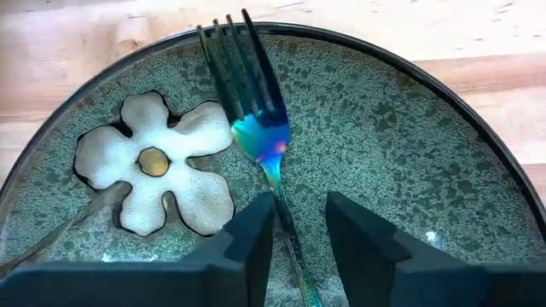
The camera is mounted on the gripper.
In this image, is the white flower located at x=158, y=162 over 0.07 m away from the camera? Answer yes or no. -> yes
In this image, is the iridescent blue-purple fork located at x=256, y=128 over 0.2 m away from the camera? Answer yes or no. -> no
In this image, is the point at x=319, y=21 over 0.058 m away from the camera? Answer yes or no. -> yes
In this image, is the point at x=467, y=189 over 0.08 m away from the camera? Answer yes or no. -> yes
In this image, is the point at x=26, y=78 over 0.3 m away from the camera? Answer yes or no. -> no
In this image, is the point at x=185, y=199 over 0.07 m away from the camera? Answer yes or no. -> yes
